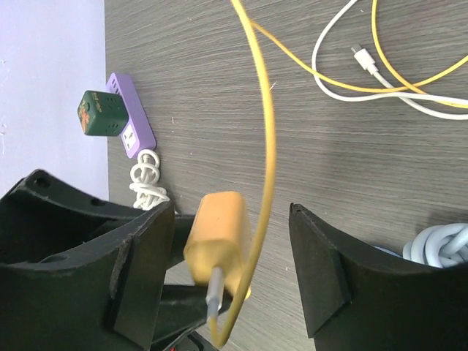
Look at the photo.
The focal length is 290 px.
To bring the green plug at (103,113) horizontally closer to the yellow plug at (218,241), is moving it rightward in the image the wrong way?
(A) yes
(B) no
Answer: B
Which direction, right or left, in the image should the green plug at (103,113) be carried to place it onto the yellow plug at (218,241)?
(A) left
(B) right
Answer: B
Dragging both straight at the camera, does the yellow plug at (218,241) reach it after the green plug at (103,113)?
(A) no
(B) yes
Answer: A
